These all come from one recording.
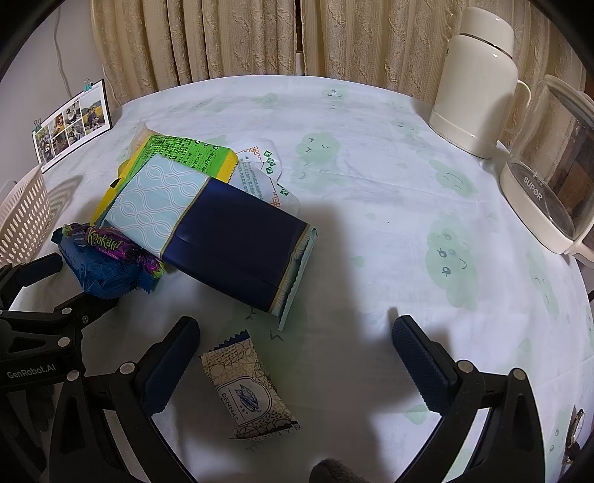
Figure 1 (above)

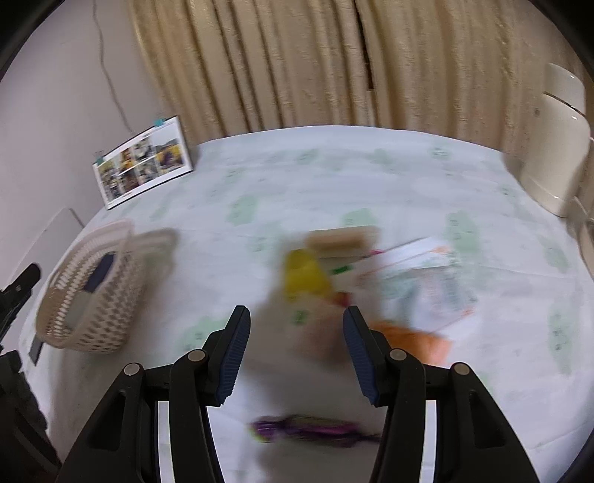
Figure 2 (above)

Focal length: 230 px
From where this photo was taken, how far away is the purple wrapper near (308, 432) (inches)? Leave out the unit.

4.1

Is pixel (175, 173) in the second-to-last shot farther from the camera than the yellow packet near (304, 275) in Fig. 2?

No

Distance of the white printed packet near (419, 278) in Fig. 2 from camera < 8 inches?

Yes

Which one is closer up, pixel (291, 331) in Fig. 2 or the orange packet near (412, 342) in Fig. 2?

orange packet near (412, 342) in Fig. 2

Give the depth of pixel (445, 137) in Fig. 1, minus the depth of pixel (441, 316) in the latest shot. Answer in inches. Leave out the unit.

4.9

